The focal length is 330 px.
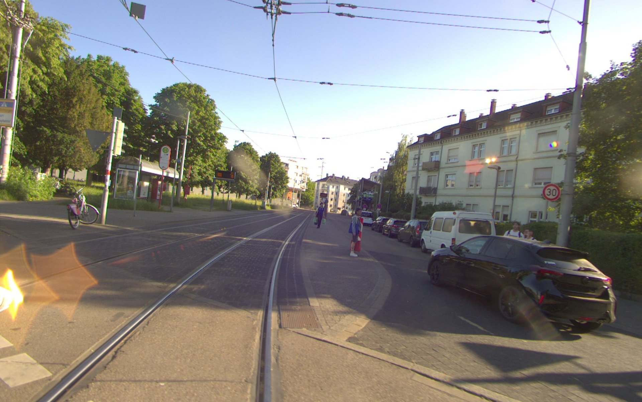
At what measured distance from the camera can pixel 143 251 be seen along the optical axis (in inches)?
315

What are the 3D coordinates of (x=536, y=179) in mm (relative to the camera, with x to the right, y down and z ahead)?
(22272, -3052, 34324)

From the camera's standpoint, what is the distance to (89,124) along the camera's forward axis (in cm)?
2444

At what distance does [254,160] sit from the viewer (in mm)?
79706

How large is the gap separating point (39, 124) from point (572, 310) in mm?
30358

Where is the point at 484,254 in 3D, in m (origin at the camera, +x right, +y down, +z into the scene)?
(3.32, 0.87, 6.75)

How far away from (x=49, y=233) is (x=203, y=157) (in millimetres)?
33480

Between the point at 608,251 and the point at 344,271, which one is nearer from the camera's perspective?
the point at 344,271

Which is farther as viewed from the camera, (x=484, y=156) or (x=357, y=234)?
(x=484, y=156)

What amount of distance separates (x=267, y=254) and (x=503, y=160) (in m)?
36.8

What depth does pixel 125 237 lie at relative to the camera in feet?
31.6

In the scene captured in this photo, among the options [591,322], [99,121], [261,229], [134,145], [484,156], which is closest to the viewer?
[591,322]

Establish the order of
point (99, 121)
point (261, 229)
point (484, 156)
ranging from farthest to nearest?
point (484, 156) > point (99, 121) > point (261, 229)

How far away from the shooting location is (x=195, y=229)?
13.9 m

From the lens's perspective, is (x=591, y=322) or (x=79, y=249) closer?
(x=591, y=322)

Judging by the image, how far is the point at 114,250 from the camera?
25.2 feet

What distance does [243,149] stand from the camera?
7758 cm

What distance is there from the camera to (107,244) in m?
8.22

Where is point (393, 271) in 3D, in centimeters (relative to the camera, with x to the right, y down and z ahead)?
(210, 174, 981)

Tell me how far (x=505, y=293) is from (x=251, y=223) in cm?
1775

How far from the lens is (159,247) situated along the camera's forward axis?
882 cm

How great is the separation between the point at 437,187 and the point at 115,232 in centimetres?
4467

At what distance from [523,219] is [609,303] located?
3407 cm
